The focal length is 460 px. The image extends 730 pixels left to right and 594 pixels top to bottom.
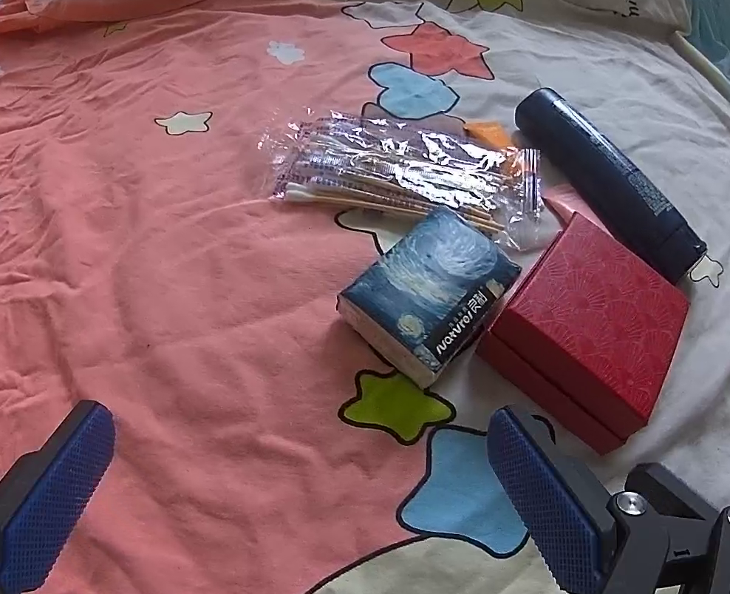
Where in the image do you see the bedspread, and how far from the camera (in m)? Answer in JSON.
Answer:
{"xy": [95, 251], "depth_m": 0.184}

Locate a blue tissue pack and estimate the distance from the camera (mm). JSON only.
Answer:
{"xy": [429, 292], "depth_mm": 164}

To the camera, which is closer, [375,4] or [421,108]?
[421,108]

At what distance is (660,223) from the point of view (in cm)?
19.1

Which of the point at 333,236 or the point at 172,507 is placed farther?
the point at 333,236

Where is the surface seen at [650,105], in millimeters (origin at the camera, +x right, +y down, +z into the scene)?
(241, -150, 297)

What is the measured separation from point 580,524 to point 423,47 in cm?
32.2

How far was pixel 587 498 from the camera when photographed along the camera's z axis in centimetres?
7.5

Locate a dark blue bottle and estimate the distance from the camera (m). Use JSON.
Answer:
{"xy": [609, 183], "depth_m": 0.209}

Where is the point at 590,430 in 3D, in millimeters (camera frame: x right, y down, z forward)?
(86, 50, 152)

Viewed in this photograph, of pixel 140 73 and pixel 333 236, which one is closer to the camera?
pixel 333 236

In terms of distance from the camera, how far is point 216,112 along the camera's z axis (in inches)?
9.61

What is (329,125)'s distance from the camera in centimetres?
22.2

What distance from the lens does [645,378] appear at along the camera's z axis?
5.43 inches

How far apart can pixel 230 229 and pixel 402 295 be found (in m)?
0.087

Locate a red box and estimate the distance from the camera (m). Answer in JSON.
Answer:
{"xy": [587, 328], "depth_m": 0.147}

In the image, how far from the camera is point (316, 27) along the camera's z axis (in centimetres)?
30.7

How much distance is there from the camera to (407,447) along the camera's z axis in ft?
0.520

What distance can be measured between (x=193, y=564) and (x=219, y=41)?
326 millimetres

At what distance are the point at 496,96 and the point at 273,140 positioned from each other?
5.97 inches

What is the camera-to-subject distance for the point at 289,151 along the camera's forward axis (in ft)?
0.741
